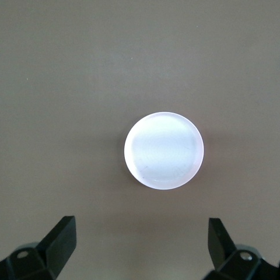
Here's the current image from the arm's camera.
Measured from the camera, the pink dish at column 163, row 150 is 53.3 cm away.
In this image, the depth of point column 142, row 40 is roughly 49.7 cm.
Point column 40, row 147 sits 55.3 cm from the camera.
